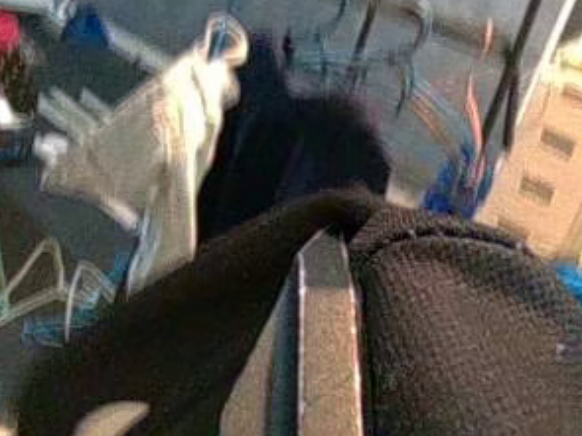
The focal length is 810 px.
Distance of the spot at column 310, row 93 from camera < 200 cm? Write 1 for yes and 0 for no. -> 1
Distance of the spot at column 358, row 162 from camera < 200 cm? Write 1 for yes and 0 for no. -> 1
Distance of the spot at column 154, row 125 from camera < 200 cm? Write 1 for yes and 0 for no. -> 1
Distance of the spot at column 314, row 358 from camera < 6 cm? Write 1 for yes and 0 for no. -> 0
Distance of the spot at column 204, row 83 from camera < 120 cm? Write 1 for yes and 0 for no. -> 1
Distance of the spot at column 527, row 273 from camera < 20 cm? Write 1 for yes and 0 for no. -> 1
